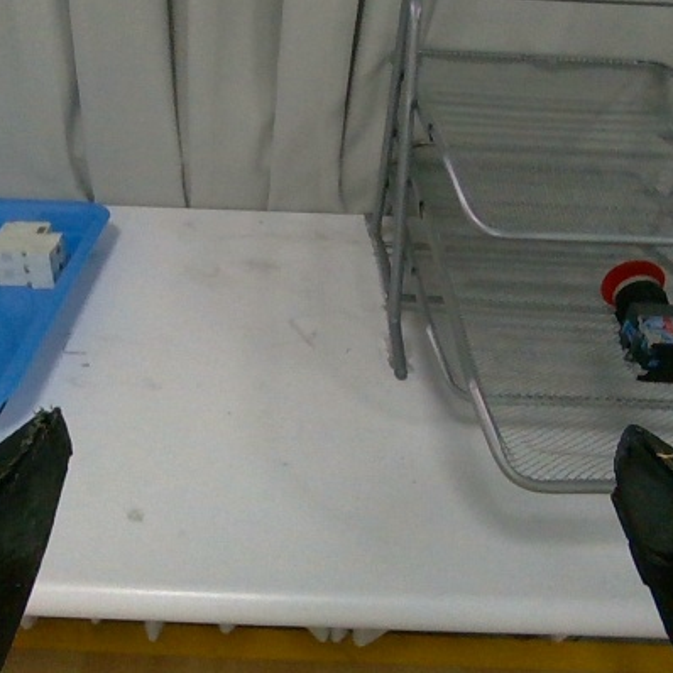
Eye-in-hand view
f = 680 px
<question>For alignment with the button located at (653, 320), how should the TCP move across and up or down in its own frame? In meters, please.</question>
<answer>Right by 0.208 m / down by 0.141 m.</answer>
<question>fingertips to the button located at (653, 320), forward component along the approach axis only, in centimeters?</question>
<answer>~23.8 cm.</answer>
